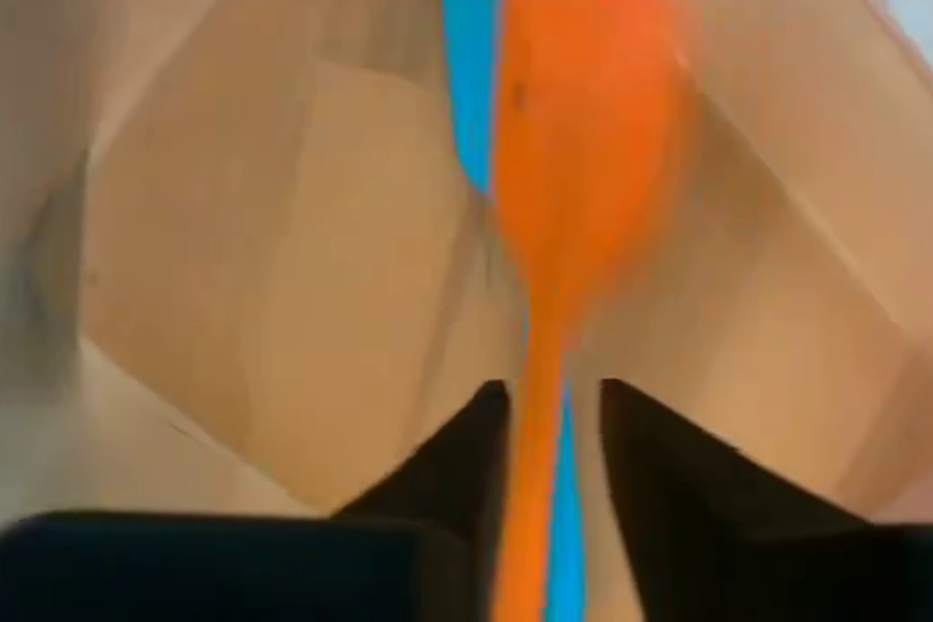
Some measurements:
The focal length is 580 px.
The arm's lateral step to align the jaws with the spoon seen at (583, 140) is 1 centimetre right.
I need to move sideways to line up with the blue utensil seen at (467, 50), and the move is 2 centimetres left.
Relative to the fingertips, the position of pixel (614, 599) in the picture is lower.
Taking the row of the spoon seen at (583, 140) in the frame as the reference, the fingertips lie below it.
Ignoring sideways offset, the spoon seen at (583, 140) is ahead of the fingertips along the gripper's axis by 5 centimetres.
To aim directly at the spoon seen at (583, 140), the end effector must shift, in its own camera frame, up.
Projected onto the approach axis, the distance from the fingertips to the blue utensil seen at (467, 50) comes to 5 centimetres.
